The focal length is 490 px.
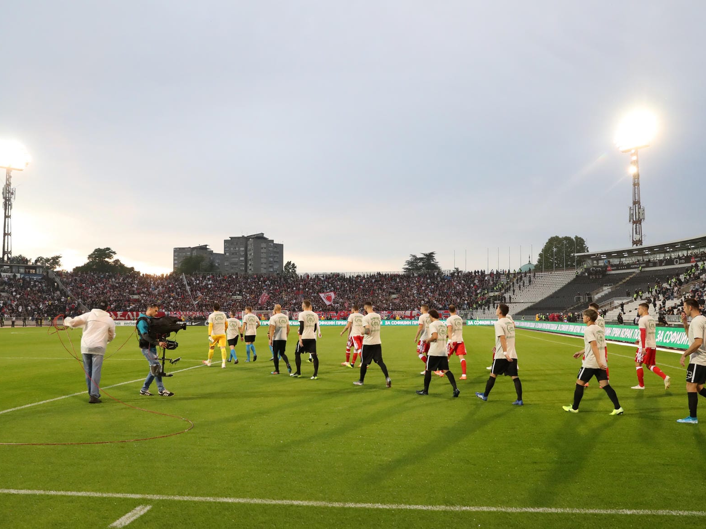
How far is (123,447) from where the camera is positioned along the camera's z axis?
22.0 feet

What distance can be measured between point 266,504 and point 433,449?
8.74 feet

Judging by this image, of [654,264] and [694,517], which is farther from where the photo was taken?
[654,264]

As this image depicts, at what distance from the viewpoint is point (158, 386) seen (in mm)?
11065

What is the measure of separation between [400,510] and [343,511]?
1.74ft

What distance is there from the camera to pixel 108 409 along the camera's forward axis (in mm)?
9280

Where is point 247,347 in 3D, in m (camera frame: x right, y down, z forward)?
(-4.03, 3.19, 19.01)

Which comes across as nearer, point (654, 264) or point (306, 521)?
point (306, 521)

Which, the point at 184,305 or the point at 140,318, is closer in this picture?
the point at 140,318

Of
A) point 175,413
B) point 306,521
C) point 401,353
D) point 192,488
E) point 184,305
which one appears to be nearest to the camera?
point 306,521

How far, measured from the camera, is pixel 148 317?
34.3 feet

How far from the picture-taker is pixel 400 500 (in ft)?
15.7

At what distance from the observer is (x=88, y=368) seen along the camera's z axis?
32.4 feet

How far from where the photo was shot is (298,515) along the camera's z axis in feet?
14.6

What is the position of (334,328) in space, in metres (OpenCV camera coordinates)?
(-1.89, 6.54, 50.28)

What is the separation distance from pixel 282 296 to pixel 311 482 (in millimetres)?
66582

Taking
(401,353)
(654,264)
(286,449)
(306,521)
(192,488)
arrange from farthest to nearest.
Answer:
(654,264), (401,353), (286,449), (192,488), (306,521)

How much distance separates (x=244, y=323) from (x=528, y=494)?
1334cm

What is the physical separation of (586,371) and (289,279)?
70.9 metres

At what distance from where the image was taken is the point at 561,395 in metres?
10.7

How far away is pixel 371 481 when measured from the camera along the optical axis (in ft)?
17.5

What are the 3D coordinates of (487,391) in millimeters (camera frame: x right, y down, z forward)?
(2693, 2545, 9793)

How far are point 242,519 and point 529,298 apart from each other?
6304cm
